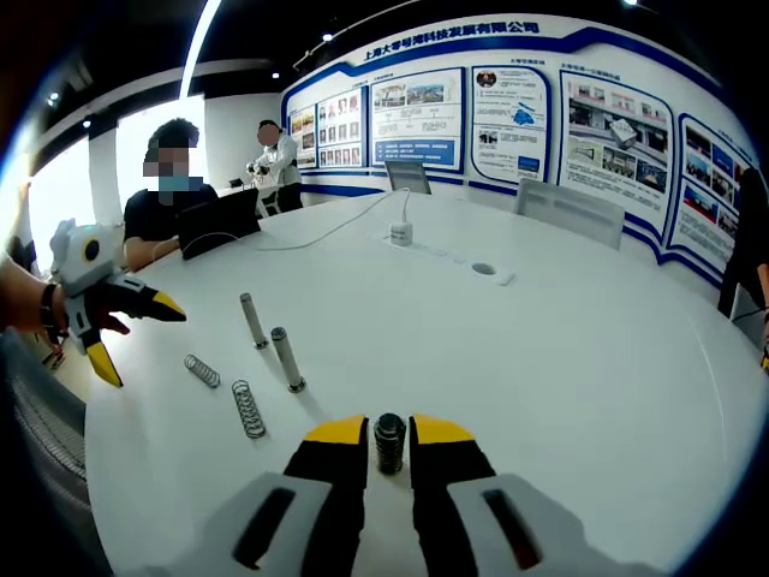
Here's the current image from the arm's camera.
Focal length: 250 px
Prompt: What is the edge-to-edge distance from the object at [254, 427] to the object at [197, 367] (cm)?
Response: 1.5 centimetres

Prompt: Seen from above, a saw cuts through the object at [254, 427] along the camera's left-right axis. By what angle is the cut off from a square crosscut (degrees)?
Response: 36 deg

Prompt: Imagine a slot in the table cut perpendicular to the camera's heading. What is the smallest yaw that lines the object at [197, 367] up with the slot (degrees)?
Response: 22 deg

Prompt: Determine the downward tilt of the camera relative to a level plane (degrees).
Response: 30 deg

